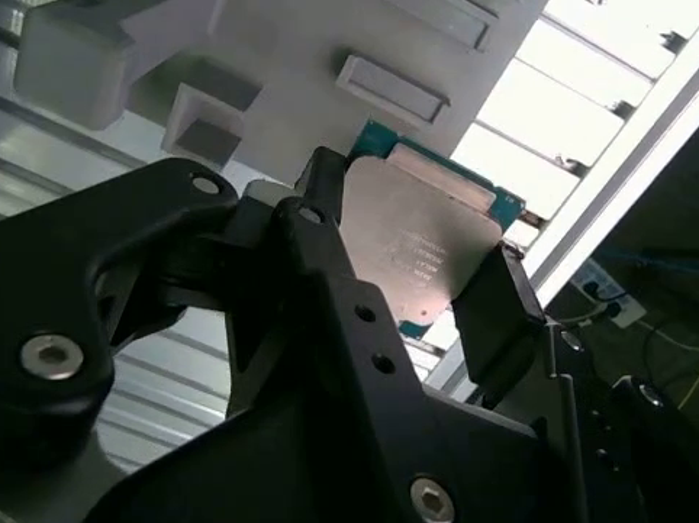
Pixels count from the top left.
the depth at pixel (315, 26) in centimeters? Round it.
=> 29cm.
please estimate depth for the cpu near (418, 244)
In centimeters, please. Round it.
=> 14cm.
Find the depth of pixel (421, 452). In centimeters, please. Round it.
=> 7cm.
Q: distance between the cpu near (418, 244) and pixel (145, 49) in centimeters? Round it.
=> 13cm.
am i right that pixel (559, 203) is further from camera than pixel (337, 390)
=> Yes.
